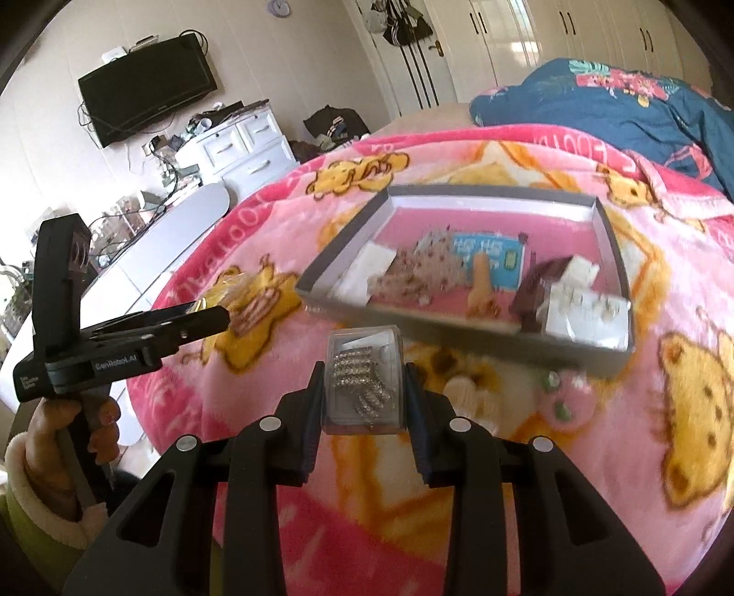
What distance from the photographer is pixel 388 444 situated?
0.172 meters

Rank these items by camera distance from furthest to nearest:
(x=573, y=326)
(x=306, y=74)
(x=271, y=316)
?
(x=306, y=74) > (x=271, y=316) > (x=573, y=326)

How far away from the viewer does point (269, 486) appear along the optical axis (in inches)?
2.05

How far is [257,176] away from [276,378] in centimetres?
137.6

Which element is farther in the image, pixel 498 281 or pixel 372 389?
pixel 498 281

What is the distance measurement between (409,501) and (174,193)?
4.651ft

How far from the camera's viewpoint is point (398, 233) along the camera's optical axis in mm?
358

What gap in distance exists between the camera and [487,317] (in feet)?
0.720

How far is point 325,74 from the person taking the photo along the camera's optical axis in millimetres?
1917

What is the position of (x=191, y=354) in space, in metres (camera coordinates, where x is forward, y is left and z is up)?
(0.312, 0.224, -0.068)

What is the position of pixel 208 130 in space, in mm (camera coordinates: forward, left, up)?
(1013, 747, 819)

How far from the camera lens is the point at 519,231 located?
28.6 centimetres

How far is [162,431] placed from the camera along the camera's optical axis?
225 millimetres

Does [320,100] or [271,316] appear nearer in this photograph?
[271,316]

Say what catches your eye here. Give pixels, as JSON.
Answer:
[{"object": "gray tray", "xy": [615, 257]}]

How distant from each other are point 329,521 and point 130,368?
0.493ft

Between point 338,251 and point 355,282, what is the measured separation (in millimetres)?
67

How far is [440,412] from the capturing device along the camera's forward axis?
82 mm
